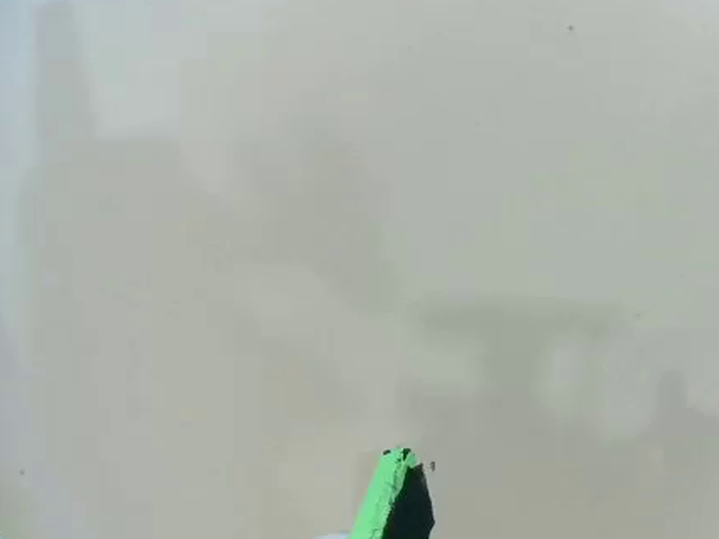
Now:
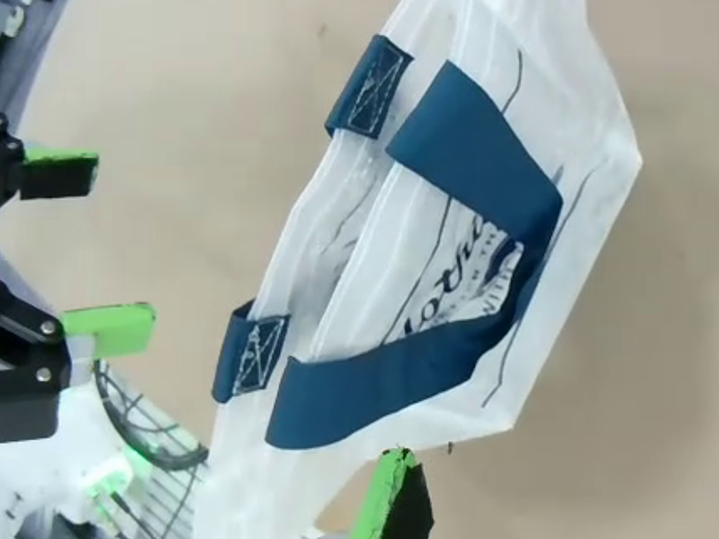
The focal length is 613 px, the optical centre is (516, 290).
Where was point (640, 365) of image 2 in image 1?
[497, 167]
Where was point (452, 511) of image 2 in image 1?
[155, 445]
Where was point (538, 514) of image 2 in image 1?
[297, 456]
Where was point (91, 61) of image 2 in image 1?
out of view
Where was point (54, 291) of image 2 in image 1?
out of view
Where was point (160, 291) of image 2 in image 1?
out of view
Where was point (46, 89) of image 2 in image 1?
out of view
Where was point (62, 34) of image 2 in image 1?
out of view
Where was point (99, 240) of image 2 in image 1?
out of view
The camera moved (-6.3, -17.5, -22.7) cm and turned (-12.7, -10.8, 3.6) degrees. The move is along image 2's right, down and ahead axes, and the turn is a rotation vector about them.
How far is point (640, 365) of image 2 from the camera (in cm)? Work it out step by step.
In image 1: (497, 167)
Lens distortion: small
Without the rotation = (497, 167) rotated by (12.7, 10.8, -3.6) degrees = (604, 12)
Disparity in y = 12 - 365 = -353 px
Pixels from centre = 12 - 290 = -278 px
Depth = (focal length * move down - pixels from centre * move ahead) / disparity = (613 * (-17.5) - (-278) * (-22.7)) / (-353) = (-10727.5 - 6310.6) / (-353) = -17038.1 / (-353) = 48.3 cm
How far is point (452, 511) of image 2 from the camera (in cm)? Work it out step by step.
In image 1: (155, 445)
Lens distortion: too large to triangulate
Depth ≈ 52.3 cm
